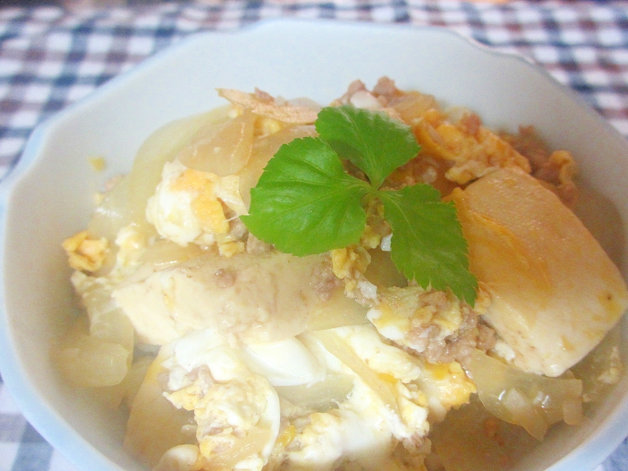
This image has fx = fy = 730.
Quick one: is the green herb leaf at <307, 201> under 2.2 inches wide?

Yes.

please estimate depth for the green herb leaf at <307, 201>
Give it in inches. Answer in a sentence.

The green herb leaf at <307, 201> sits about 6.1 inches away.

